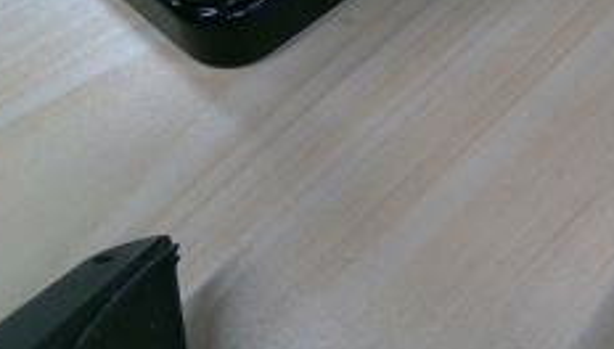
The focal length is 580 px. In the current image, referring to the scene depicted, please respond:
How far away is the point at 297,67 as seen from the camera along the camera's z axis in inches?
5.16

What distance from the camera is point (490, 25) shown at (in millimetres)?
131

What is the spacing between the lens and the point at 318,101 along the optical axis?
4.94 inches

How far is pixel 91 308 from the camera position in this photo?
0.229 feet

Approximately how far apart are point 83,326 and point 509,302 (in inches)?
2.66

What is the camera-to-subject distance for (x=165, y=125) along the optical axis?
0.127m

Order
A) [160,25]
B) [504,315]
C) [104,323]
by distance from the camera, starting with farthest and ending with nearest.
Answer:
1. [160,25]
2. [504,315]
3. [104,323]

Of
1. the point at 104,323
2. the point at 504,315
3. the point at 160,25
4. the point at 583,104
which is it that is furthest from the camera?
the point at 160,25

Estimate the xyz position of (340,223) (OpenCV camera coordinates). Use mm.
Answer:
(6, 9, 110)

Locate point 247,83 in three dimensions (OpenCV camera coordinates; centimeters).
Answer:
(-1.2, -2.0, 13.0)

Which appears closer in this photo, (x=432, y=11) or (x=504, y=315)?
(x=504, y=315)

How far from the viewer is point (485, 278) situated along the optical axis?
0.100 metres

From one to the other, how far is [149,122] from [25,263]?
3.6 centimetres

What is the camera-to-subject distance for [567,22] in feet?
0.423

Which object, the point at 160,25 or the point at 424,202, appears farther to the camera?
the point at 160,25

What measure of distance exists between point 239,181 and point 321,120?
21 millimetres

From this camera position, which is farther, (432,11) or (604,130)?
(432,11)

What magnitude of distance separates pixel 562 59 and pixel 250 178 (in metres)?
0.073

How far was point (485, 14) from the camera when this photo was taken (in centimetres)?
13.3

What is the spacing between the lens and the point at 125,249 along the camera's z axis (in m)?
0.083

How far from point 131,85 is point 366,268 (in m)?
0.067

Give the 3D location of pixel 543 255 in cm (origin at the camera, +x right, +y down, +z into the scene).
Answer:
(4.4, 1.5, 10.0)

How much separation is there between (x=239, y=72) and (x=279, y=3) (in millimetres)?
17
